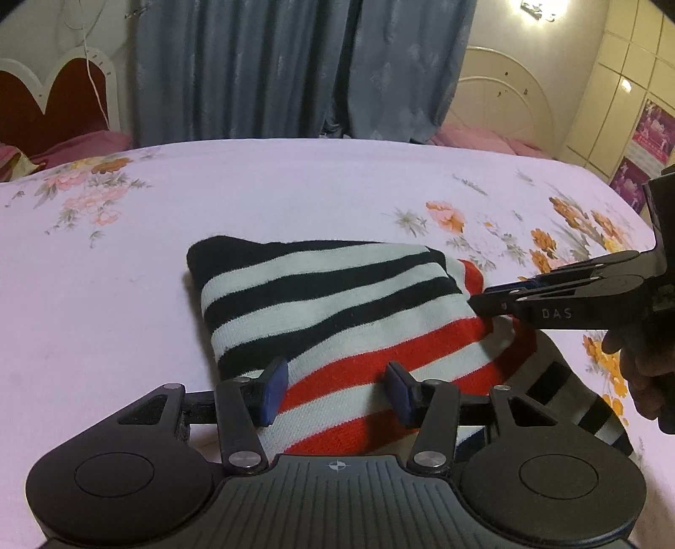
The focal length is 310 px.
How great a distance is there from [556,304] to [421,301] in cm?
9.0

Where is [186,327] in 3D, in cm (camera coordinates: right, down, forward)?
(-10.2, 2.4, 19.6)

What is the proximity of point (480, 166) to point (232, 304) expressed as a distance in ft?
1.789

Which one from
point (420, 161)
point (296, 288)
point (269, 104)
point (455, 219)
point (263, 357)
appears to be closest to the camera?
point (263, 357)

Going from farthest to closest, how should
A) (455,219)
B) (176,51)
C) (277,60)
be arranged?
(277,60) → (176,51) → (455,219)

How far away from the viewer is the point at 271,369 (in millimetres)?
122

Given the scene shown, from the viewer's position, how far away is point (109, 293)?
0.647ft

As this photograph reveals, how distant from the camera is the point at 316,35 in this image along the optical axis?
107.9 cm

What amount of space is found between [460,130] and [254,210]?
1830mm

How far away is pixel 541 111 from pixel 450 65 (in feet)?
3.760

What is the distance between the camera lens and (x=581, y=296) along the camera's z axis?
0.446 feet

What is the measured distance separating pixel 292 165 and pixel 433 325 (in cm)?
28.7

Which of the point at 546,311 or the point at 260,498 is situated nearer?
the point at 260,498

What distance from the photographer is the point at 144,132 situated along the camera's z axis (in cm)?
108.6

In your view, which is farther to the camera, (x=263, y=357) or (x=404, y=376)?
(x=263, y=357)

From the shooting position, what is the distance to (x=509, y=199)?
460 mm

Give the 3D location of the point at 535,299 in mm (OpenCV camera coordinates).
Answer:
(122, 4, 169)

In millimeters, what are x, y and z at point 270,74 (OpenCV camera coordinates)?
(-302, -974, 1148)

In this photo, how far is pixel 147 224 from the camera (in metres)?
0.258

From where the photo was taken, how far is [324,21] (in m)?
1.017

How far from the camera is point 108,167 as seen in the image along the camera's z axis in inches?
12.21

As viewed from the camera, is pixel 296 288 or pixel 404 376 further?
pixel 296 288

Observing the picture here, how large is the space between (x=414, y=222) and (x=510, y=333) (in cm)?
18.3
